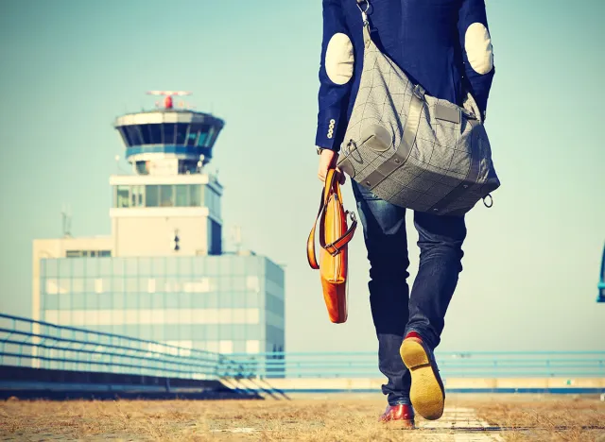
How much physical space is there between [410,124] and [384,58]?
328 mm

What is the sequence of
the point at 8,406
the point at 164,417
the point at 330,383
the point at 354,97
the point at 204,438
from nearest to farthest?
the point at 204,438
the point at 354,97
the point at 164,417
the point at 8,406
the point at 330,383

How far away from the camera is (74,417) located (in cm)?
625

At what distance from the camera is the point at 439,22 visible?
4777 millimetres

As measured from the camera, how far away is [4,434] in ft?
15.2

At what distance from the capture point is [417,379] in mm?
4301

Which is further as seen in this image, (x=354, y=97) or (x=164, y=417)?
(x=164, y=417)

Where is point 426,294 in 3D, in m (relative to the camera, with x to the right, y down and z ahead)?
(0.52, 0.31, 4.76)

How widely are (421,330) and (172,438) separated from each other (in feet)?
3.71

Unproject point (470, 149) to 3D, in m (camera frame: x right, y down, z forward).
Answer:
(0.67, -0.29, 4.55)

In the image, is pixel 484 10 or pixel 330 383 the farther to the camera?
pixel 330 383

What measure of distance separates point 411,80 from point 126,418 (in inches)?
95.7

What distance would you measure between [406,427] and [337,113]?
1.38 meters

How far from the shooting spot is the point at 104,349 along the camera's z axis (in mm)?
59250

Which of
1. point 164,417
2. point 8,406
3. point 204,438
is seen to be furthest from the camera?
point 8,406

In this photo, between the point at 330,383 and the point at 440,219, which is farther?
the point at 330,383

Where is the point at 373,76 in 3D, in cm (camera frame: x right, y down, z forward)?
(29, -59, 462)

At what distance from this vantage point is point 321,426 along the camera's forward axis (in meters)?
4.94

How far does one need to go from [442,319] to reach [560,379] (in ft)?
121

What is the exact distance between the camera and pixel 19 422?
568cm

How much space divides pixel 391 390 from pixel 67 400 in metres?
8.19

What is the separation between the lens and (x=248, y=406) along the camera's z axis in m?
10.6

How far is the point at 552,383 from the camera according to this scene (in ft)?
136
